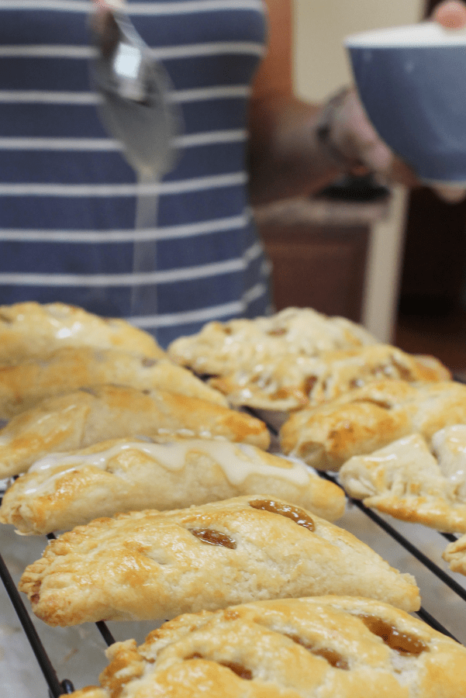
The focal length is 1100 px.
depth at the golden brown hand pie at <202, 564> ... 383 mm.
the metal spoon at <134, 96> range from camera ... 457 mm.
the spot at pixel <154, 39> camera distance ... 646 mm.
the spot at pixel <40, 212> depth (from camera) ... 662 mm.
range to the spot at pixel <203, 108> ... 684 mm.
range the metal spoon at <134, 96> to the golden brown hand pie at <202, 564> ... 197 mm.
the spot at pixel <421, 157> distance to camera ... 462 mm.
